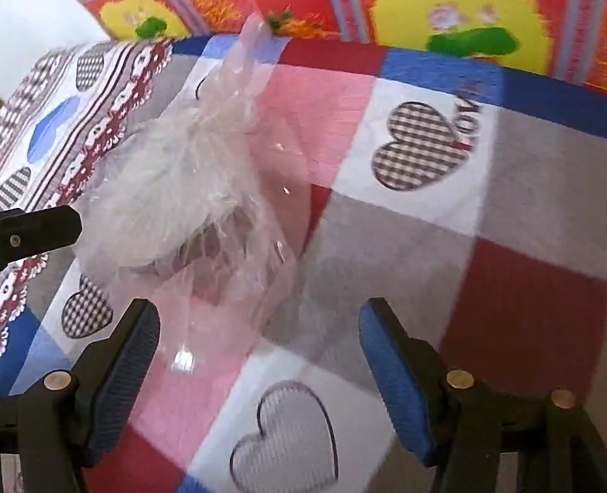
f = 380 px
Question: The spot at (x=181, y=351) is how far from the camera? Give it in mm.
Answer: 180 mm.

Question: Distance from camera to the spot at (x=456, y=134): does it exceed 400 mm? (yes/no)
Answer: No.

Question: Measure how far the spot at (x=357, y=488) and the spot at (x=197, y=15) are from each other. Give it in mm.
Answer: 342 mm.

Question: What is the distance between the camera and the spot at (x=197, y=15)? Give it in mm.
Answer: 269 mm.

